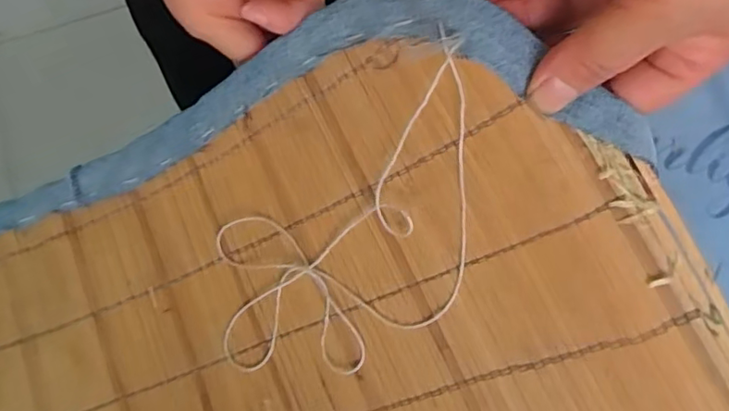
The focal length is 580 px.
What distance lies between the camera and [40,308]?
1.071ft

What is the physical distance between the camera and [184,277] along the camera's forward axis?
0.32 m

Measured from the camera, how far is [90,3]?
1.01 meters

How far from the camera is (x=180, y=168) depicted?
0.32 meters

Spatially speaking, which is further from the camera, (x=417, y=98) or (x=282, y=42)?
(x=282, y=42)

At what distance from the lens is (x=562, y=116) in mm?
219

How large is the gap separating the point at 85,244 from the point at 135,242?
3.0 centimetres

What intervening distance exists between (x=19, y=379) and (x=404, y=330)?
0.21 metres

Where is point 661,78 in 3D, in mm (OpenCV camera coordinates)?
(106, -46, 207)

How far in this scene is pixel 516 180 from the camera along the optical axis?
0.23 meters

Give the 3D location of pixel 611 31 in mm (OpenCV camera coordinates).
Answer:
(80, -57, 188)

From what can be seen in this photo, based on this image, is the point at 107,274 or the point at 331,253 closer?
the point at 331,253

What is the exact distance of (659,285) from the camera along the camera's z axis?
0.22 meters

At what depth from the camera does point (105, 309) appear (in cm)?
32.3

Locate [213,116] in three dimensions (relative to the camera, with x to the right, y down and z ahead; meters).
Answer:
(-0.080, -0.047, 0.308)

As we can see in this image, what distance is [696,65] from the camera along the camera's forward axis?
0.20 meters

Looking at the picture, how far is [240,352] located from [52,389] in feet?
0.35

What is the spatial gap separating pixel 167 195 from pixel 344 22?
0.14m

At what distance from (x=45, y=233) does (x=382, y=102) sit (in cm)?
21.4

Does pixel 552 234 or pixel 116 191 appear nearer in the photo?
pixel 552 234

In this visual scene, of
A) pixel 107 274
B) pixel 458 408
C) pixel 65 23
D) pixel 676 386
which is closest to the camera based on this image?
pixel 676 386

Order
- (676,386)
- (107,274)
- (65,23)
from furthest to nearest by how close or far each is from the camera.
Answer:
1. (65,23)
2. (107,274)
3. (676,386)

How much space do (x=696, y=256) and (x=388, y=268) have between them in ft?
0.42
